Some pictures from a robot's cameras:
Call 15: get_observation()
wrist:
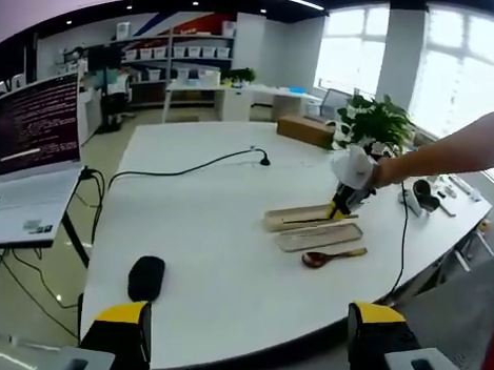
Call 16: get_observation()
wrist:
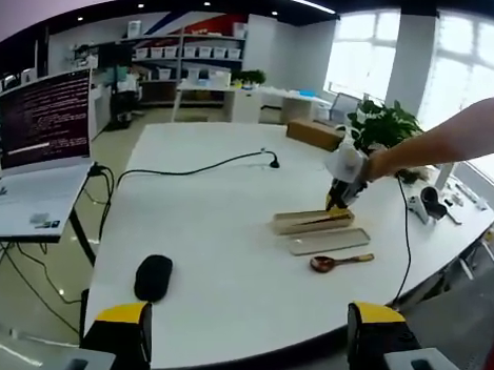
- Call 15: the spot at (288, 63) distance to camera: 5.22 meters
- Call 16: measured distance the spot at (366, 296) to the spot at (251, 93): 3.18 meters
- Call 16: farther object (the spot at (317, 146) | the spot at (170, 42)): The spot at (170, 42)
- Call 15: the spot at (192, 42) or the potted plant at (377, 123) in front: The potted plant at (377, 123)
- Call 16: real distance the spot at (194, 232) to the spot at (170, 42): 6.02 meters
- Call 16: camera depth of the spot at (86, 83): 0.40 meters
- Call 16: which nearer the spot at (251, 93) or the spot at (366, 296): The spot at (366, 296)
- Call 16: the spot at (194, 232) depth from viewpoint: 0.49 meters
